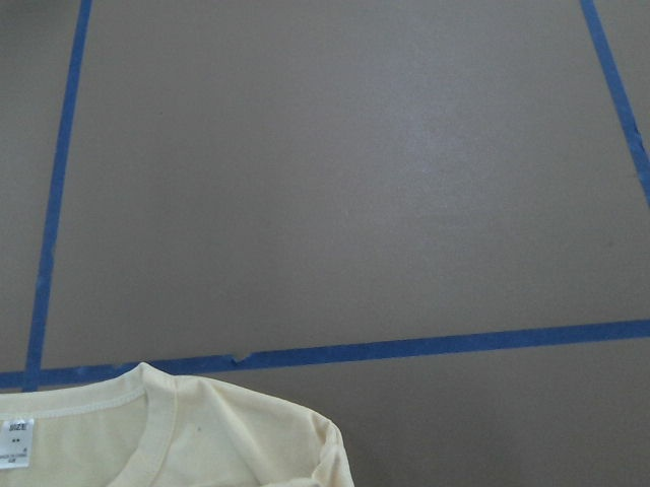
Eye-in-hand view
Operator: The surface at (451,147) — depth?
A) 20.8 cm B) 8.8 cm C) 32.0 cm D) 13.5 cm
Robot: C)
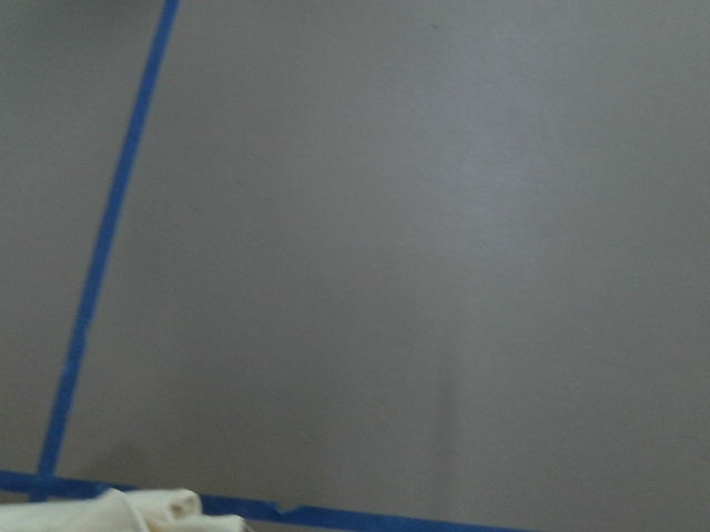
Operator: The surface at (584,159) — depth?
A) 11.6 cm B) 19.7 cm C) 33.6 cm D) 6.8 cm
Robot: C)
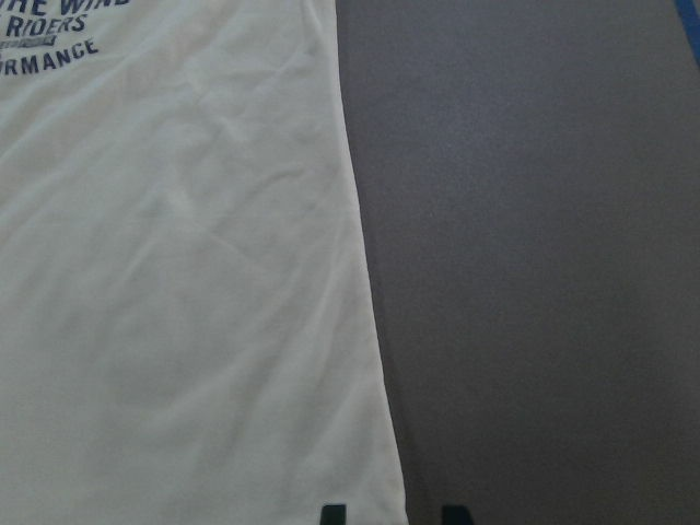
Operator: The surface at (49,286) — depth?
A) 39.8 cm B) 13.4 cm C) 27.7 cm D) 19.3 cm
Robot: D)
